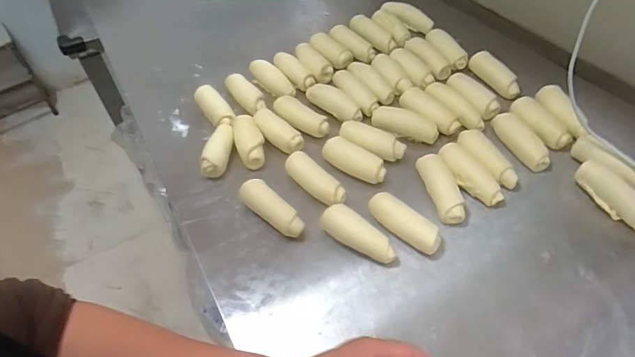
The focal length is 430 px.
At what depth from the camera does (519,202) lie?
1.783 ft

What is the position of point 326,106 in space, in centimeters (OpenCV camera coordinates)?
(1.5, -11.4, 68.1)

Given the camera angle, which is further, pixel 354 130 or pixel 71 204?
pixel 71 204

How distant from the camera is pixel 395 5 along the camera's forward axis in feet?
2.717

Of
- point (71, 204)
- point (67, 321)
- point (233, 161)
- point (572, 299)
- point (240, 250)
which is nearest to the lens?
point (67, 321)

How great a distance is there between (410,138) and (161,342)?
0.431 meters

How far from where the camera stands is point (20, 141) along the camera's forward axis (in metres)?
2.019

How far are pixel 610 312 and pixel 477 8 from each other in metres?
0.622

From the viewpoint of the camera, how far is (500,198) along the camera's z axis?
20.71 inches

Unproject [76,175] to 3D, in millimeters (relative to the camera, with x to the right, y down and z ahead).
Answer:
(-1046, -12, 1853)

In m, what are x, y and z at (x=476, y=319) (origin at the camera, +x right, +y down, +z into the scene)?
(0.165, 0.145, 0.440)

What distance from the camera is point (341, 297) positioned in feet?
1.528

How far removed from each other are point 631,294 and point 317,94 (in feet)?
1.558

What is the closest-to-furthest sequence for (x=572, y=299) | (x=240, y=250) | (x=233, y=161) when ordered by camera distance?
(x=572, y=299) → (x=240, y=250) → (x=233, y=161)

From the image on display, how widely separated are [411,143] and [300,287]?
0.278m

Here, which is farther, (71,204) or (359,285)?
(71,204)

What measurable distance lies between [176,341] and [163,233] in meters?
1.376

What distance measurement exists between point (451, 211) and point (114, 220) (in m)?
1.546

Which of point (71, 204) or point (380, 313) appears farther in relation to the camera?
point (71, 204)

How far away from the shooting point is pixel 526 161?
56.8cm

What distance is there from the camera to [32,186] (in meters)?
1.883

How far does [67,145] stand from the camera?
6.450 ft

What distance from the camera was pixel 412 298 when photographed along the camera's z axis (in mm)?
462
